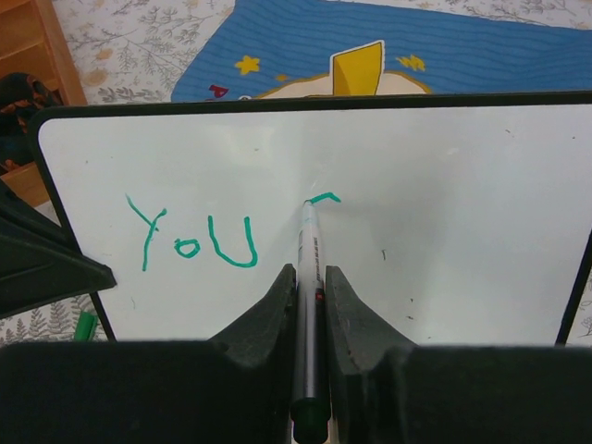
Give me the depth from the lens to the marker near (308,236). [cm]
17.9
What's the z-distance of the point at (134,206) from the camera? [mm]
229
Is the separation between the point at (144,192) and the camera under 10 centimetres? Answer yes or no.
no
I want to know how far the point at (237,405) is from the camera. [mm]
49
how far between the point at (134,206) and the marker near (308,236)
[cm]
11.0
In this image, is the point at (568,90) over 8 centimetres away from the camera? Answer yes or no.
yes
